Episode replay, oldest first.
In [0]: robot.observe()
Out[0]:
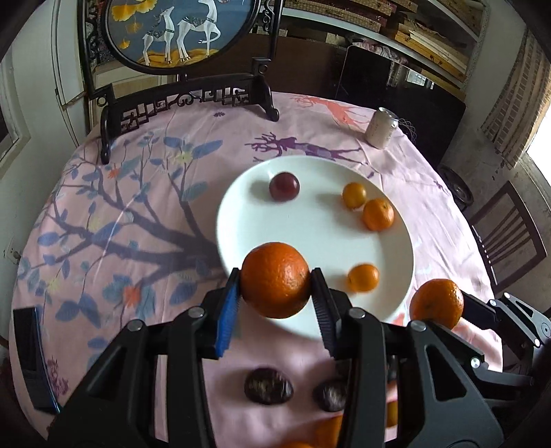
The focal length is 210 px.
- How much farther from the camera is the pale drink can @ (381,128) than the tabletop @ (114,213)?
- The extra depth of the pale drink can @ (381,128) over the tabletop @ (114,213) is 0.164 m.
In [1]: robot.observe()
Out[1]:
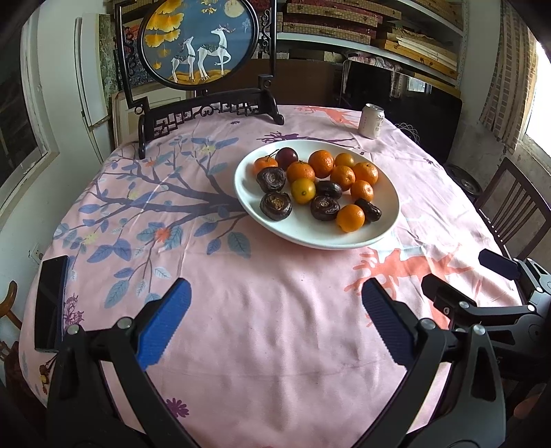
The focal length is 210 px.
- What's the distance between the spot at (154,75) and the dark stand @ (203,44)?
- Measured in 3D, the distance from the spot at (154,75) to the dark stand @ (203,44) is 0.140 m.
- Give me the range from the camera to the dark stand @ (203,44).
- The camera's distance to the dark stand @ (203,44) comes out to 0.362 m.
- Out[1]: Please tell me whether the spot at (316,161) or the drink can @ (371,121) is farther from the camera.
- Between the drink can @ (371,121) and the spot at (316,161), the one that lies farther from the camera is the drink can @ (371,121).
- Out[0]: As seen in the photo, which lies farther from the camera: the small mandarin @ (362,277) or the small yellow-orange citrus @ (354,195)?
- For the small mandarin @ (362,277) versus the small yellow-orange citrus @ (354,195), the deeper object is the small yellow-orange citrus.
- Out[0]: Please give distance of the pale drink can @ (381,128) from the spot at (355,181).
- The pale drink can @ (381,128) and the spot at (355,181) are 0.208 m apart.
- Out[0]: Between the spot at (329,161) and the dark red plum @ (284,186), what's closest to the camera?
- In the comparison between the spot at (329,161) and the dark red plum @ (284,186), the closer to the camera is the dark red plum @ (284,186).
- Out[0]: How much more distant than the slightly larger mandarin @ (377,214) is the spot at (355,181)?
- Taking the slightly larger mandarin @ (377,214) as the reference, the spot at (355,181) is farther away by 0.052 m.
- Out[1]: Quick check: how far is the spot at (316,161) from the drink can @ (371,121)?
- In the real scene, the spot at (316,161) and the drink can @ (371,121) are separated by 0.304 m, point to point.
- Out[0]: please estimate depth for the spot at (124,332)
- Along the camera's viewing axis, the spot at (124,332) is 0.058 m out.
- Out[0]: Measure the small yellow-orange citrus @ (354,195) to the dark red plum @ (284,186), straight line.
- The distance separating the small yellow-orange citrus @ (354,195) and the dark red plum @ (284,186) is roughly 0.100 m.
